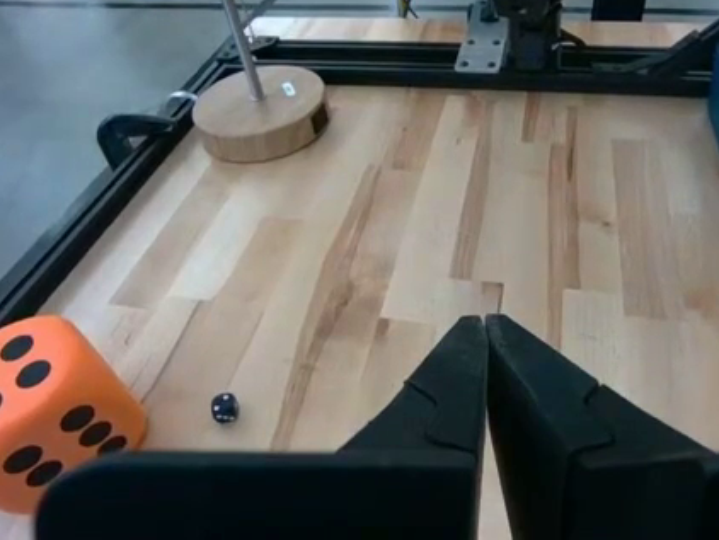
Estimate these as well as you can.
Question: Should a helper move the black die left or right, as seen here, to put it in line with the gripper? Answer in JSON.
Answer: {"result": "right"}

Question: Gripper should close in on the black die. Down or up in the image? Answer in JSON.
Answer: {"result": "down"}

